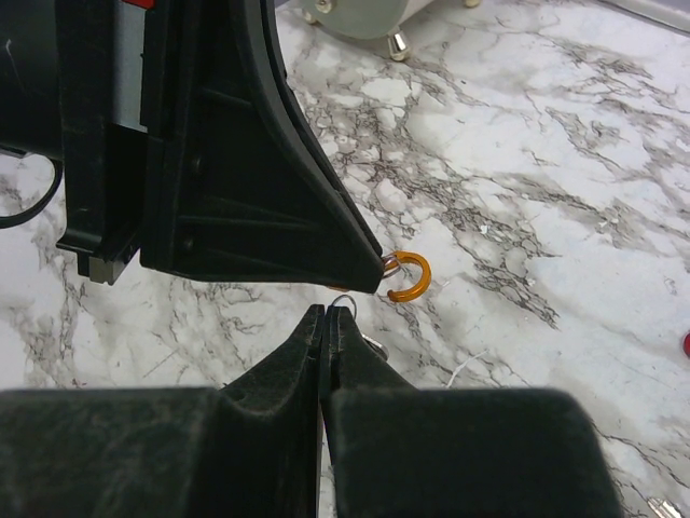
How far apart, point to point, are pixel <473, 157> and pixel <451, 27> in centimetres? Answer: About 21.1cm, straight-line.
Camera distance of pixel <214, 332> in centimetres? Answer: Somewhere near 32.5cm.
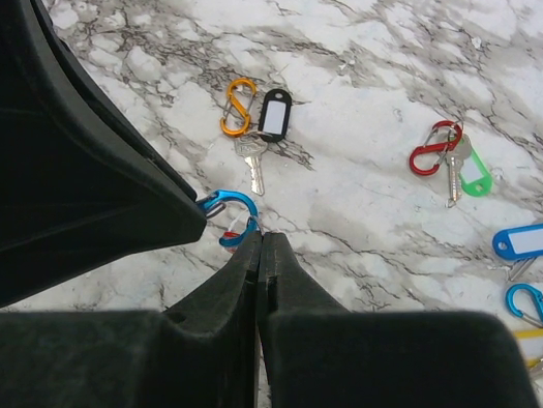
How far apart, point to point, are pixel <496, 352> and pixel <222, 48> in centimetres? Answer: About 34.4cm, straight-line.
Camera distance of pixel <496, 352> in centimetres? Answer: Somewhere near 3.2cm.
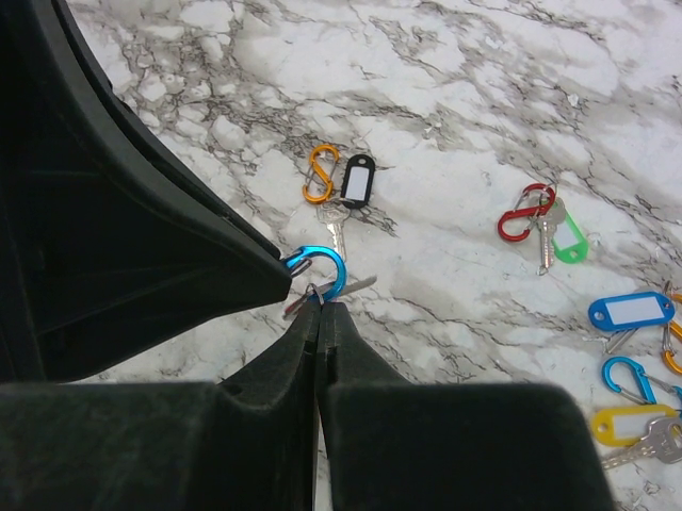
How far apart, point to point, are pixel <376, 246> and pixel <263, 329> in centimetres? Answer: About 9.8cm, straight-line.
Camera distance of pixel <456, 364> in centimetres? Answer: Somewhere near 26.8cm.
